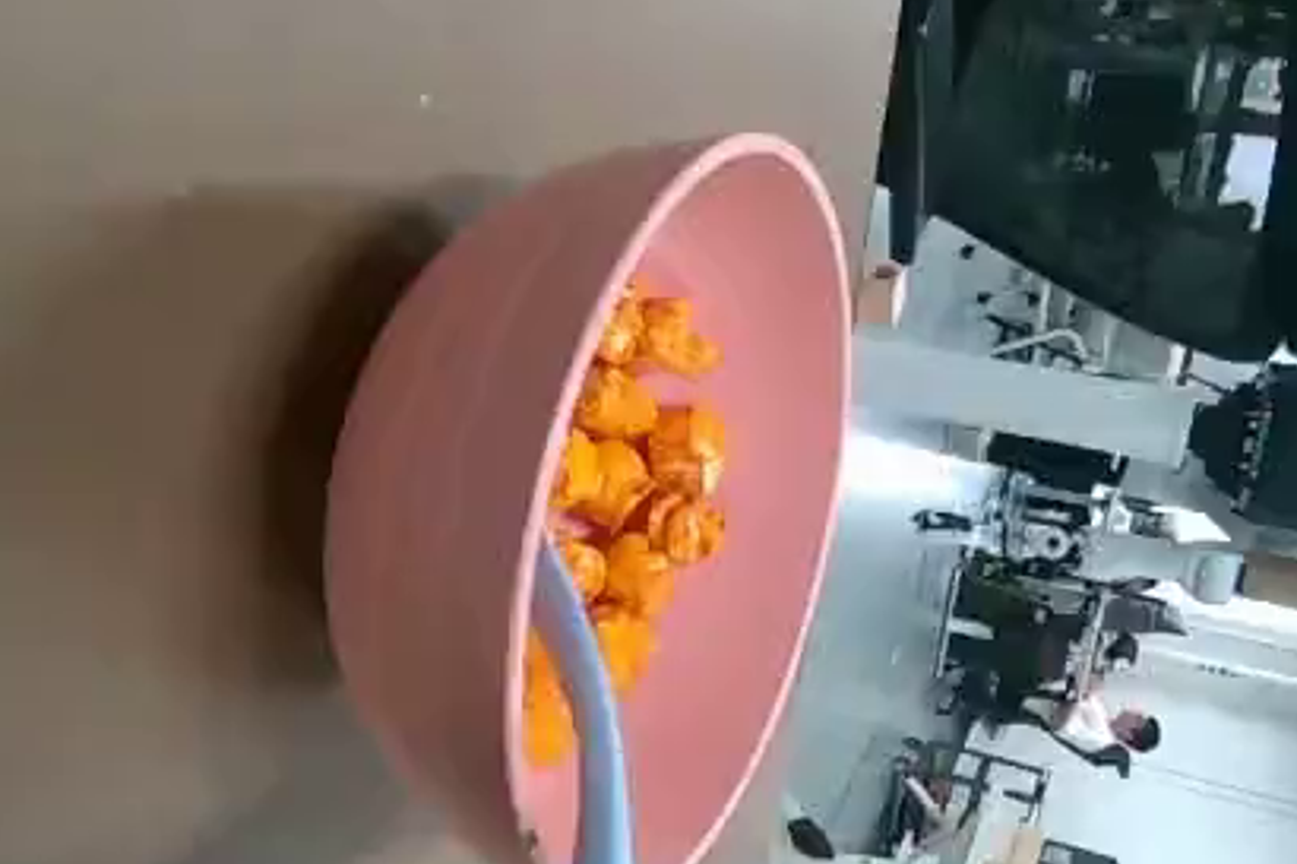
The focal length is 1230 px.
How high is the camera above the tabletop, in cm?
The lens's height over the tabletop is 12.3 cm.
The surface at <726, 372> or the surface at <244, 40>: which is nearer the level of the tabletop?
The one that's lower is the surface at <244, 40>.
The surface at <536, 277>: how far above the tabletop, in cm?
The surface at <536, 277> is 4.3 cm above the tabletop.
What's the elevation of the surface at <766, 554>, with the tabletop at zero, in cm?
Measured up from the tabletop, the surface at <766, 554> is at 4.9 cm.
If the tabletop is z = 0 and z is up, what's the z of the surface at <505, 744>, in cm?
Measured up from the tabletop, the surface at <505, 744> is at 5.5 cm.
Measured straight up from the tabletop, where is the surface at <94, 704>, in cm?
Relative to the tabletop, the height of the surface at <94, 704> is 0.0 cm.
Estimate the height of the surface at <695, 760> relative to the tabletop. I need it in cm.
Measured up from the tabletop, the surface at <695, 760> is at 5.0 cm.
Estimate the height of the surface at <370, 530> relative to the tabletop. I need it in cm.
The surface at <370, 530> is 2.7 cm above the tabletop.
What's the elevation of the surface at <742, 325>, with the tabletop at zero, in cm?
The surface at <742, 325> is 4.0 cm above the tabletop.
